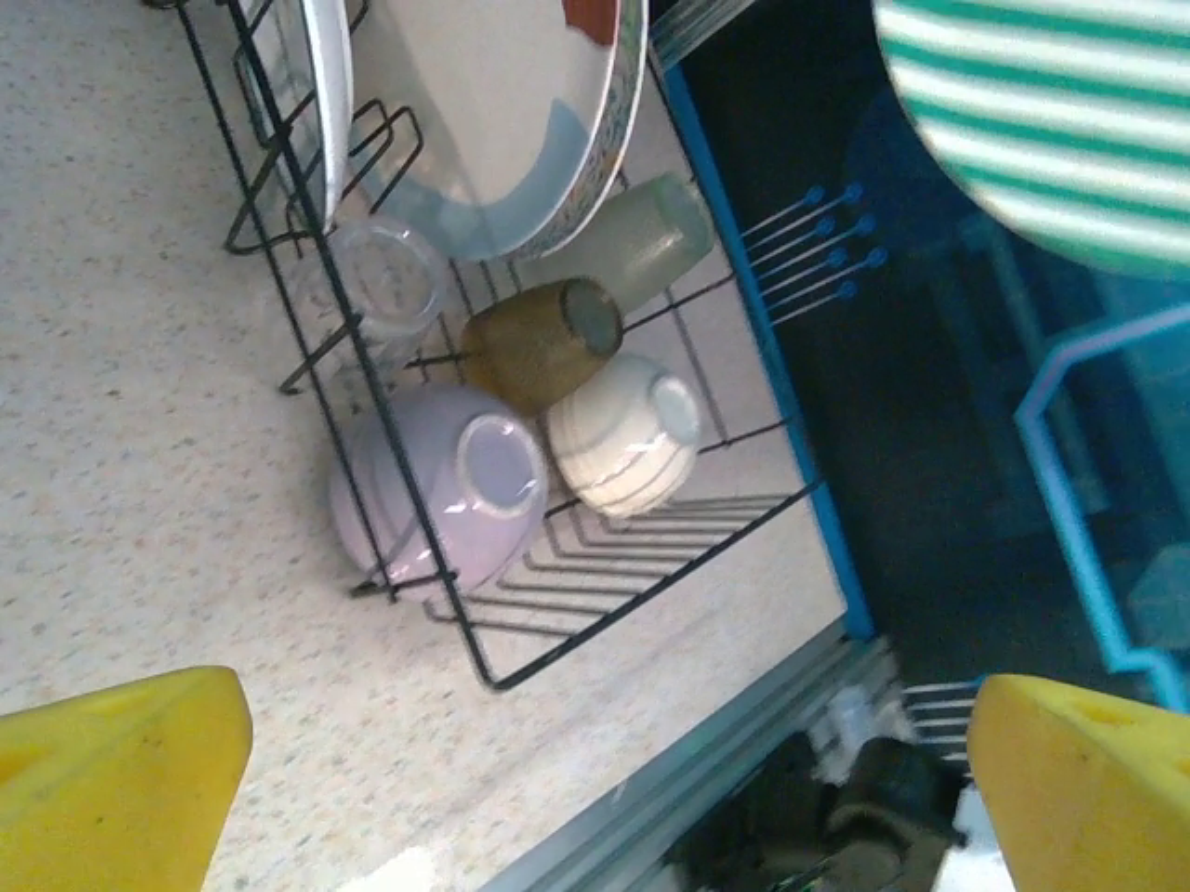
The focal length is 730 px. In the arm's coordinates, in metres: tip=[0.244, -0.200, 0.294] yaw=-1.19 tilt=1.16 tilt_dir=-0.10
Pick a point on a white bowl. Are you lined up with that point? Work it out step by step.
White bowl: at (625, 432)
Going straight down, the gripper lands at: (54, 770)
Gap right in the picture ≈ 0.226 m
Gap up in the picture ≈ 0.201 m
Picture right, in the arm's axes = (cos(yaw), sin(yaw)) = (cos(-1.19), sin(-1.19)) = (0.372, -0.928)
Picture up, in the arm's axes = (-sin(yaw), cos(yaw)) = (0.928, 0.372)
Move = gap right × picture right + gap up × picture up = 0.226 × (0.372, -0.928) + 0.201 × (0.928, 0.372) = (0.271, -0.135) m
Goal = tip + move = (0.244, -0.200) + (0.271, -0.135) = (0.515, -0.335) m
Distance to move = √(0.271² + (-0.135)²) = 0.303 m
Lined up (within 0.02 m)? 0.303 ≥ 0.02, so no
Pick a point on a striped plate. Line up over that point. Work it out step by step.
Striped plate: at (1051, 103)
Going straight down, the gripper lands at: (54, 770)
Gap right in the picture ≈ 0.171 m
Gap up in the picture ≈ 0.223 m
Picture right, in the arm's axes = (cos(yaw), sin(yaw)) = (cos(-1.19), sin(-1.19)) = (0.372, -0.928)
Picture up, in the arm's axes = (-sin(yaw), cos(yaw)) = (0.928, 0.372)
Move = gap right × picture right + gap up × picture up = 0.171 × (0.372, -0.928) + 0.223 × (0.928, 0.372) = (0.271, -0.076) m
Goal = tip + move = (0.244, -0.200) + (0.271, -0.076) = (0.515, -0.276) m
Distance to move = √(0.271² + (-0.076)²) = 0.281 m
Lined up to begin with (within 0.02 m)? 0.281 ≥ 0.02, so no
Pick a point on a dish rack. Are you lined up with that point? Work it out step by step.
Dish rack: at (592, 567)
Going straight down, the gripper lands at: (54, 770)
Gap right in the picture ≈ 0.274 m
Gap up in the picture ≈ 0.141 m
Picture right, in the arm's axes = (cos(yaw), sin(yaw)) = (cos(-1.19), sin(-1.19)) = (0.372, -0.928)
Picture up, in the arm's axes = (-sin(yaw), cos(yaw)) = (0.928, 0.372)
Move = gap right × picture right + gap up × picture up = 0.274 × (0.372, -0.928) + 0.141 × (0.928, 0.372) = (0.233, -0.202) m
Goal = tip + move = (0.244, -0.200) + (0.233, -0.202) = (0.477, -0.402) m
Distance to move = √(0.233² + (-0.202)²) = 0.308 m
Lined up (within 0.02 m)? 0.308 ≥ 0.02, so no
